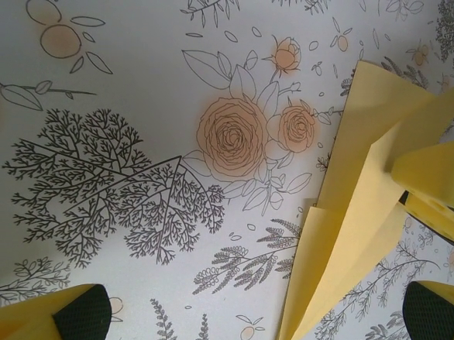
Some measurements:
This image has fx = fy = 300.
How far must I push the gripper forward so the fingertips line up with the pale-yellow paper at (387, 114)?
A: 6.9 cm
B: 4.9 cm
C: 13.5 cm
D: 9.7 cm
C
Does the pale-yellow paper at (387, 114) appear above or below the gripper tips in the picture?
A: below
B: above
B
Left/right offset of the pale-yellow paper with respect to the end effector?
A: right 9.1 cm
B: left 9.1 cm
A
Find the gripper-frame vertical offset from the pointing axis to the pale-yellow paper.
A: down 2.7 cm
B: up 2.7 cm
B
